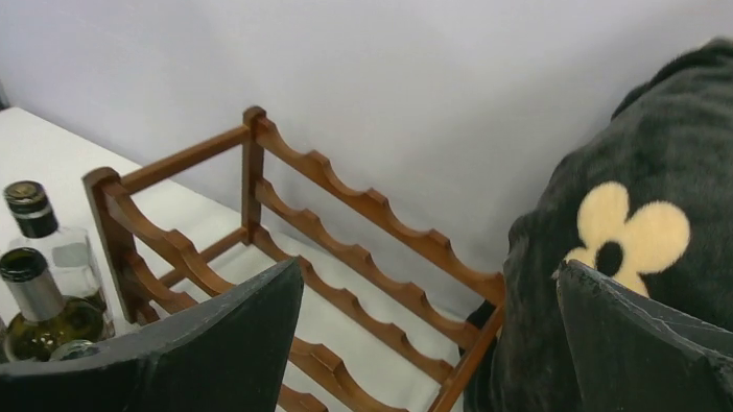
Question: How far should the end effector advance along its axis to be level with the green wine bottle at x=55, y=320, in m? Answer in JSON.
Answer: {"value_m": 0.097}

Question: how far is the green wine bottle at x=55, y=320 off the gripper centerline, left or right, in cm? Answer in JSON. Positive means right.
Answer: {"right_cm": -33.2}

